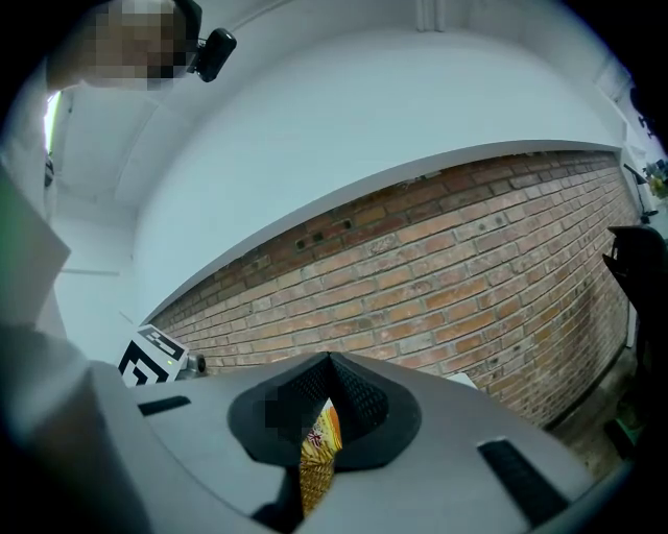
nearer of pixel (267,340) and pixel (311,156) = pixel (311,156)
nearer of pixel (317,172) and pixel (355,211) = pixel (317,172)
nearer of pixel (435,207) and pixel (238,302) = pixel (435,207)
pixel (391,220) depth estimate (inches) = 20.0
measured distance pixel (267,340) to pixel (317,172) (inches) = 26.4
